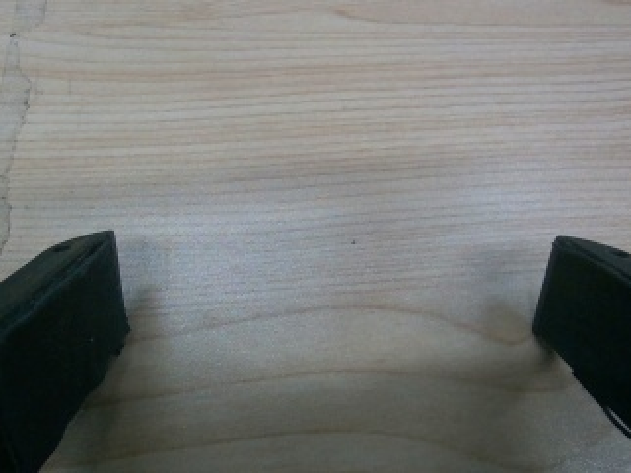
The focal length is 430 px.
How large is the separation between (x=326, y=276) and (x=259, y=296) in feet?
0.066

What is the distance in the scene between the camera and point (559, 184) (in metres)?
0.141

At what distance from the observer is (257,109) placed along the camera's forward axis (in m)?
0.139

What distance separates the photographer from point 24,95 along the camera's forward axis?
0.132m

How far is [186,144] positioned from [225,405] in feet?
0.257

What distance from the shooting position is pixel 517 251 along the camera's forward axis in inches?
5.23

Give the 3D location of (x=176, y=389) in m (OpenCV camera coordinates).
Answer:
(-0.037, 0.041, 0.111)

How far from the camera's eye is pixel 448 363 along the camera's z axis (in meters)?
0.121

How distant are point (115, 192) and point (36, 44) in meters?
0.064

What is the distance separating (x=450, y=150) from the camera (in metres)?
0.141

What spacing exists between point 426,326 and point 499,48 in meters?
0.102

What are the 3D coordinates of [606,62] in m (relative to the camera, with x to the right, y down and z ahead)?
(0.101, -0.061, 0.154)

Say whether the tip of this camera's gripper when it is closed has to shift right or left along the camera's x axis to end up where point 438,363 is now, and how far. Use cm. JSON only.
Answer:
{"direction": "right", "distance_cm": 3.1}

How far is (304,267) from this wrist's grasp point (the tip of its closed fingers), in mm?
14

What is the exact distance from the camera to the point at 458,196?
13.6 cm

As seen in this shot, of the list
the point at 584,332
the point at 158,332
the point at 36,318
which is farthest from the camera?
the point at 158,332

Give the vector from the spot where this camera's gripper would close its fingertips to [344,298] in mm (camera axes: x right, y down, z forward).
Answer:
(5, 11, 10)

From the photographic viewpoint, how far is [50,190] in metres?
0.123

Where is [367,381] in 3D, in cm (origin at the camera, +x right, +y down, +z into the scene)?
(1.4, 3.9, 11.7)

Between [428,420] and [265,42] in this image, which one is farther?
[265,42]

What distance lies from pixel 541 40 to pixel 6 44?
0.185 meters

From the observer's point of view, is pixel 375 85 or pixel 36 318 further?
pixel 375 85

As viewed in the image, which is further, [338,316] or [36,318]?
[338,316]

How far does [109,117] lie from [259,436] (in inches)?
4.20

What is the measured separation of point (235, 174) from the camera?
0.131m

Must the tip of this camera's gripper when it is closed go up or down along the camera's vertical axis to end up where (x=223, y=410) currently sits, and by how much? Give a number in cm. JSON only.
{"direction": "down", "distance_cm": 4.0}

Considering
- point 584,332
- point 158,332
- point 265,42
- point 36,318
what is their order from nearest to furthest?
point 36,318
point 584,332
point 158,332
point 265,42
